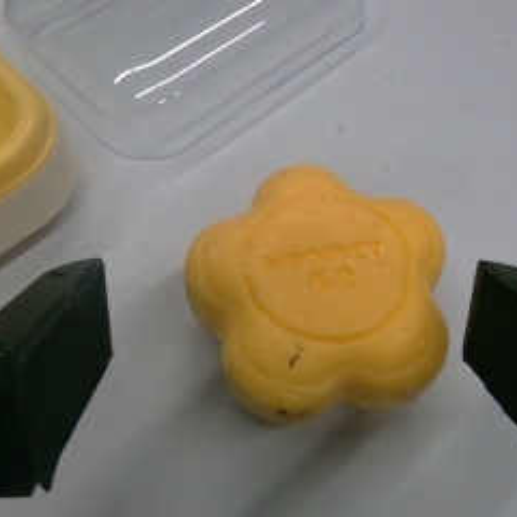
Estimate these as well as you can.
1. At which pixel can you see the flower-shaped yellow soap bar, and how far away, in inches?
319,309, 4.0 inches
2. can visible? Reply YES or NO.
NO
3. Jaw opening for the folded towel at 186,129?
I can't see the folded towel here.
